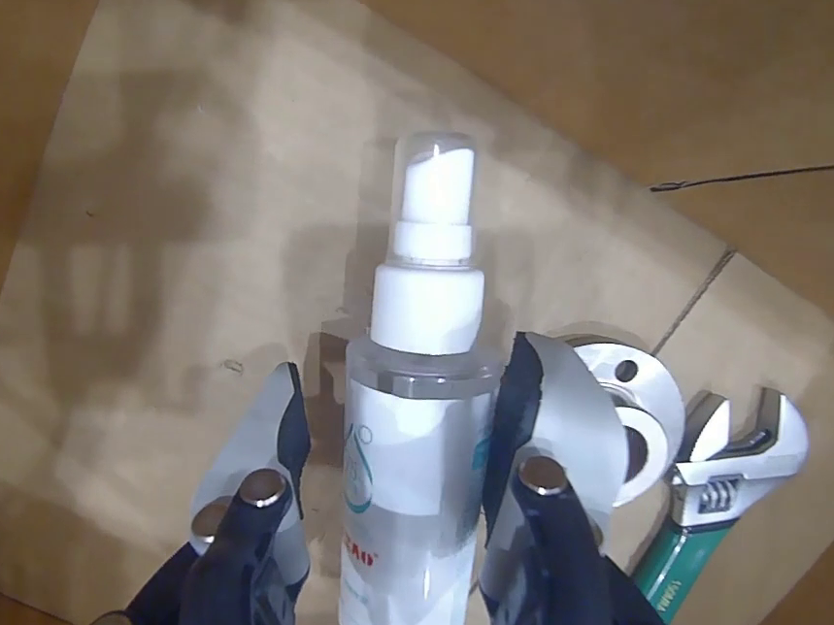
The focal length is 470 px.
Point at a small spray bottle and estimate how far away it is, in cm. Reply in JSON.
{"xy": [419, 390], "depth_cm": 9.4}
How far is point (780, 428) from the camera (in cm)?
13.8
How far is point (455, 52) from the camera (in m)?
0.109
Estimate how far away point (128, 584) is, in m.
0.161
